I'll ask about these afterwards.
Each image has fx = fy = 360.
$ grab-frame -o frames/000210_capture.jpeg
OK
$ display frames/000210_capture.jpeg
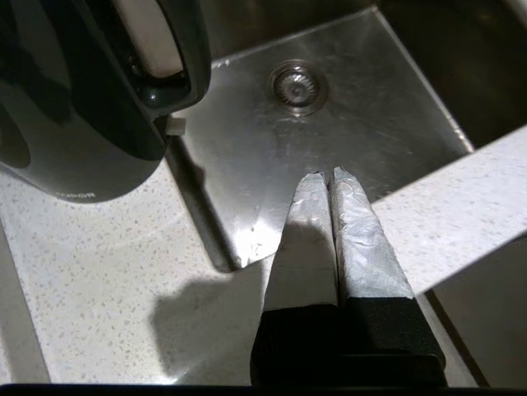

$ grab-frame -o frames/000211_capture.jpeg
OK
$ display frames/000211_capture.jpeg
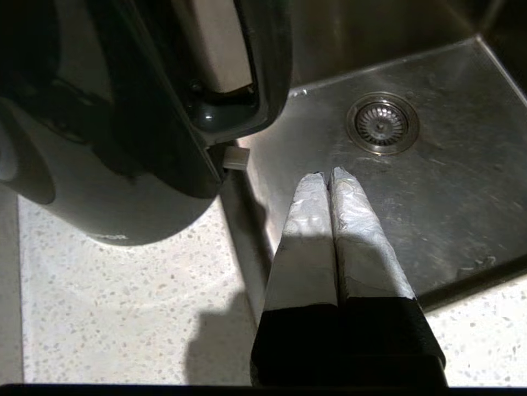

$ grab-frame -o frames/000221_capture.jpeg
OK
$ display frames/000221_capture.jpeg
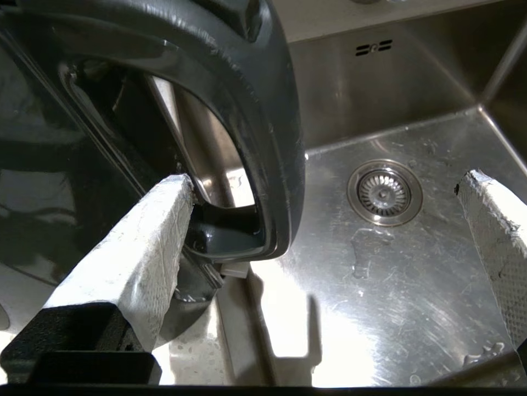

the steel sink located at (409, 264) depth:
496mm
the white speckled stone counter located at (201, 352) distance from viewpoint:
249mm
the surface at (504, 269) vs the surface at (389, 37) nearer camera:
the surface at (504, 269)
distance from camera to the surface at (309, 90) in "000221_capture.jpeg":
482mm
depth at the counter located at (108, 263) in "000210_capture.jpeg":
339mm
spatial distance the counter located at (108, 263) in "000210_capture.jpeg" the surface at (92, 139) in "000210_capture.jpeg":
122mm
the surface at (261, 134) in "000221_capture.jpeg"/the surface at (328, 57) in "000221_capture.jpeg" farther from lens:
the surface at (328, 57) in "000221_capture.jpeg"
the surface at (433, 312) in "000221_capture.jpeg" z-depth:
463mm
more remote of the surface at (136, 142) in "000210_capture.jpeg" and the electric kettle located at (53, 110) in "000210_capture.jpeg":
the surface at (136, 142) in "000210_capture.jpeg"
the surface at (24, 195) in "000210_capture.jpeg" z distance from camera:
359mm
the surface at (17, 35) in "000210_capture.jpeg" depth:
187mm
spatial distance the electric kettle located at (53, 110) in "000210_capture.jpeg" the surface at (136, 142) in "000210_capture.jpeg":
79mm
